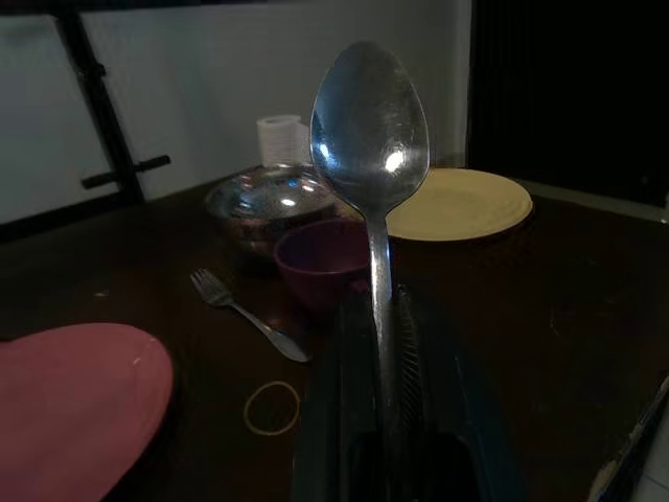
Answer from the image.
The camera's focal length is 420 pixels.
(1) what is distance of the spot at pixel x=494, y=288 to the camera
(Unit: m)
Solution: 0.378
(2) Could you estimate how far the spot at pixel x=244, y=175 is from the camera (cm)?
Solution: 50.9
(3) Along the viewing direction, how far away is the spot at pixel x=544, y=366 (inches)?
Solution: 11.5
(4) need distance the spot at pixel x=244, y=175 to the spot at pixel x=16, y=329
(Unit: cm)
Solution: 27.5
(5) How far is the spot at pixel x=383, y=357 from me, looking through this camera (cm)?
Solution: 8.9
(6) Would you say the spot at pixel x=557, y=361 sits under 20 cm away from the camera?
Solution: no
